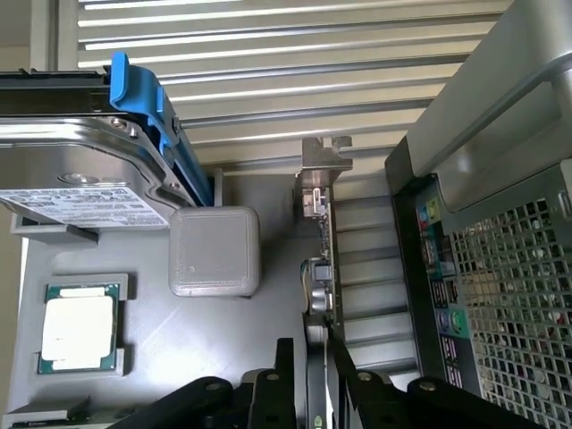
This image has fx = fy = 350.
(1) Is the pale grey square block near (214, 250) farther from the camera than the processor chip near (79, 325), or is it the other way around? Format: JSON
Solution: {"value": "processor chip"}
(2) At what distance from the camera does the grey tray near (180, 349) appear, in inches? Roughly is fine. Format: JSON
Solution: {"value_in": 9}
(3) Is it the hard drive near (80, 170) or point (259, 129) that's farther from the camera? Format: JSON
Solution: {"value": "point (259, 129)"}
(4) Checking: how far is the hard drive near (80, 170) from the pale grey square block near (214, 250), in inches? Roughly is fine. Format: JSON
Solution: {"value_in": 3}
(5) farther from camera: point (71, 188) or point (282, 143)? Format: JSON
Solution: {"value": "point (282, 143)"}
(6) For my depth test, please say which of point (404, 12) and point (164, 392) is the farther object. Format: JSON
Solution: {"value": "point (404, 12)"}
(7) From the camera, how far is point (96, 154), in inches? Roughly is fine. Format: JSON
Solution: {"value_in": 5}
